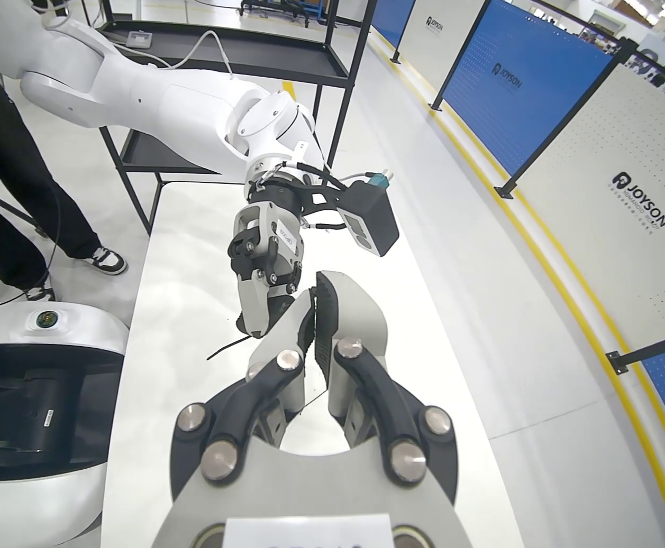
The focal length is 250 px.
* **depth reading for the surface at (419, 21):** 261.7 centimetres
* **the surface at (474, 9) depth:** 203.5 centimetres
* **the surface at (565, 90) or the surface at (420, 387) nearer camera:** the surface at (420, 387)
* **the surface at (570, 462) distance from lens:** 107.6 centimetres
